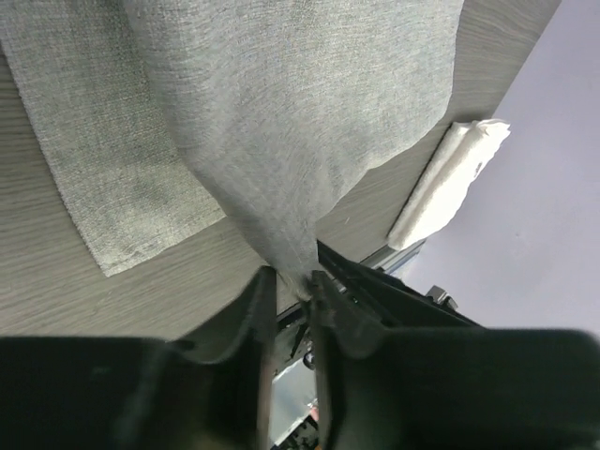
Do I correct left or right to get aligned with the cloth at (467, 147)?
right
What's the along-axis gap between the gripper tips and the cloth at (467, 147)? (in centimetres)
26.1
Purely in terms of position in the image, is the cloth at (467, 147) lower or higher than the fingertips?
higher
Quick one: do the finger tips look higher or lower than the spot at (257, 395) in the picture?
higher
